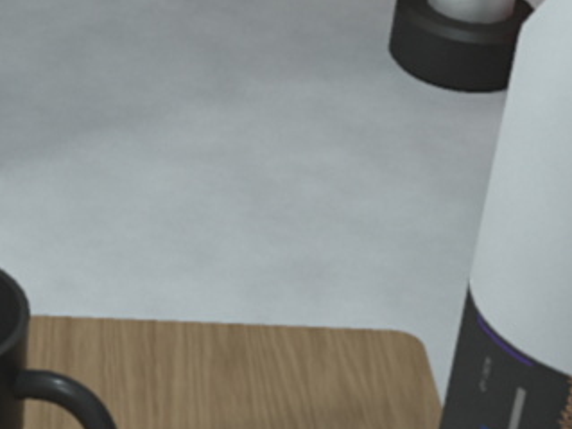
1. What's the camera's distance to the surface at [142, 47]?
A: 51.9 centimeters
B: 102.1 centimeters
B
2. Find the distance between the surface at [528, 273] and the camera.
A: 25.2 centimeters
B: 52.3 centimeters
B
3. Compare the depth of the surface at [522, 361] and the surface at [296, 250]. Which is farther?
A: the surface at [522, 361]
B: the surface at [296, 250]
B
4. what's the real distance the surface at [427, 417] to the surface at [115, 300]
A: 22.6 centimeters
B: 35.6 centimeters
C: 14.3 centimeters
D: 56.0 centimeters
C
5. what's the real distance the surface at [142, 47] to the surface at [522, 361]
A: 52.4 centimeters
B: 114.1 centimeters
A
6. How far away does the surface at [427, 417] sit from the point where this was shot?
A: 146.9 centimeters
B: 76.5 centimeters
C: 39.8 centimeters
B
